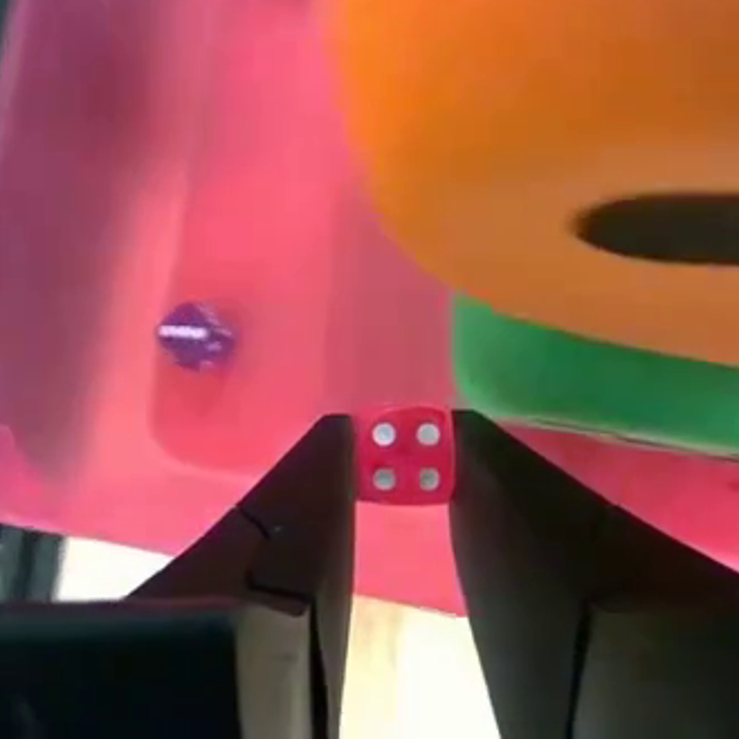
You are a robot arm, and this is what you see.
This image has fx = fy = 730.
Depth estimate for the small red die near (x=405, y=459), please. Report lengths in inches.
It's about 3.8 inches away.
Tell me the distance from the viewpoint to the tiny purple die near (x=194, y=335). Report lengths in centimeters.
Close to 19.6 centimeters.
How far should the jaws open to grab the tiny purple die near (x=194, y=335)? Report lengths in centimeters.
1.9 centimeters or so.
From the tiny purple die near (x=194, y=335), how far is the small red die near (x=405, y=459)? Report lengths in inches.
Estimated: 4.3 inches.
